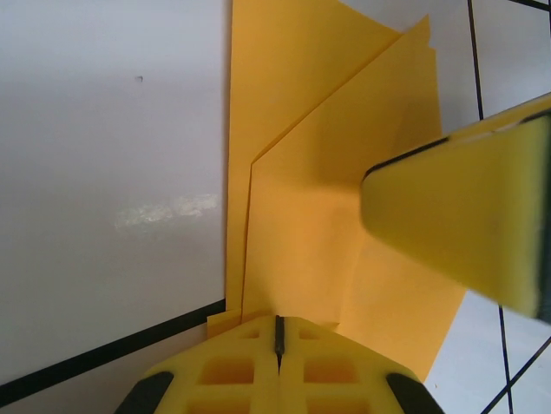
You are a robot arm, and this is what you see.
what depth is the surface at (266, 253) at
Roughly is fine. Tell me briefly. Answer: The distance between the lens and the surface at (266, 253) is 9 centimeters.
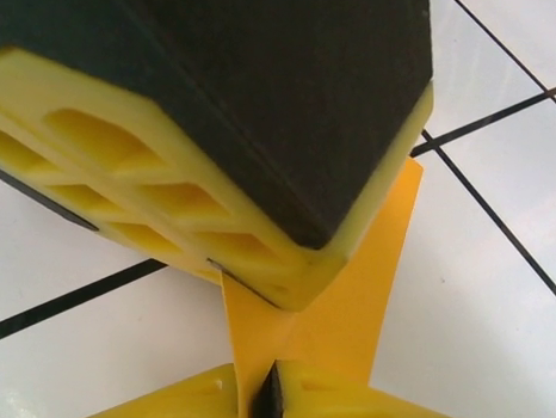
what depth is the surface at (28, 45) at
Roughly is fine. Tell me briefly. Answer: The distance between the lens and the surface at (28, 45) is 3 centimeters.
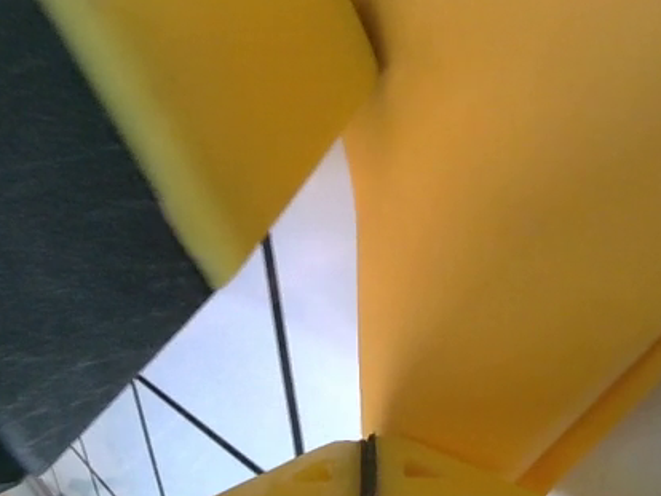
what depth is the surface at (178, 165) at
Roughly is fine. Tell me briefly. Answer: The distance between the lens and the surface at (178, 165) is 7 centimeters.
